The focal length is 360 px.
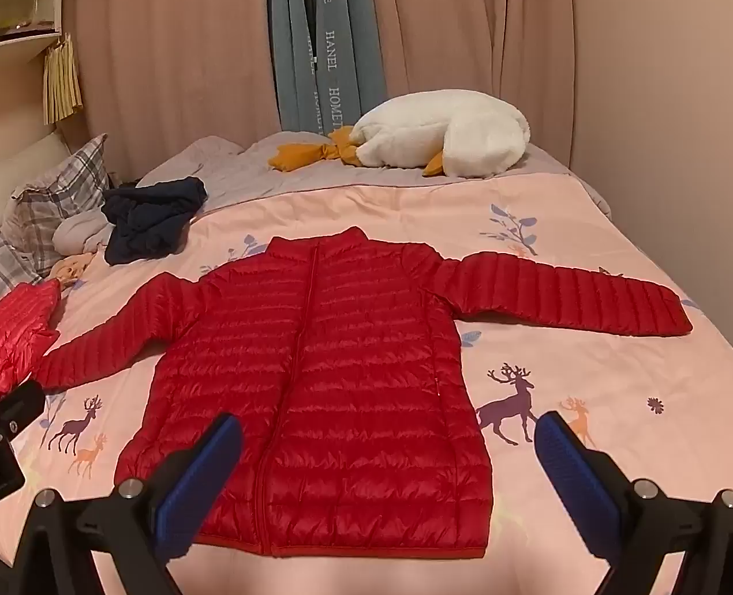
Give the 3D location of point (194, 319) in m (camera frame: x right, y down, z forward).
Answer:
(-0.278, 0.032, 0.525)

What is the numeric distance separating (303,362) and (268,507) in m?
0.20

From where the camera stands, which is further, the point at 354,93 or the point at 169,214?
the point at 354,93

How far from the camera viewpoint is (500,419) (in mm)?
352

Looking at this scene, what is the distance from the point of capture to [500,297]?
47.4 centimetres

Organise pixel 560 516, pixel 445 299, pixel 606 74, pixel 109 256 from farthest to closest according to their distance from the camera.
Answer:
pixel 606 74 > pixel 109 256 > pixel 445 299 > pixel 560 516

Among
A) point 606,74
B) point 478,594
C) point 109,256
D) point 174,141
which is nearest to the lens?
point 478,594

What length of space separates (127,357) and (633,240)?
1558 millimetres

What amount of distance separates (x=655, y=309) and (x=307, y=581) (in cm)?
58.5

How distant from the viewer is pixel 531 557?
22.3 cm

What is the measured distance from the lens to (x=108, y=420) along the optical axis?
0.40 metres

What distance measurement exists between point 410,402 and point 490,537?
16.4cm

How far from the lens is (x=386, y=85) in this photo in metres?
1.31

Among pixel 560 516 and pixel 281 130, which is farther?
pixel 281 130

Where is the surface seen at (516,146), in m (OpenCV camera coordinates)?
(0.387, -0.401, 0.815)

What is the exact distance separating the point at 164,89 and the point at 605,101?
191.7 cm

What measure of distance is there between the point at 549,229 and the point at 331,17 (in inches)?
48.06

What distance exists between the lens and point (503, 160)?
831mm

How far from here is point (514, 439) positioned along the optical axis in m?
0.33

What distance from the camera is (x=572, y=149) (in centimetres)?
139.3

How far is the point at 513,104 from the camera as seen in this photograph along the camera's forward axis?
131.4 cm

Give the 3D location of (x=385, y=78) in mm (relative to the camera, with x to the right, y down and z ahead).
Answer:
(65, -921, 1286)
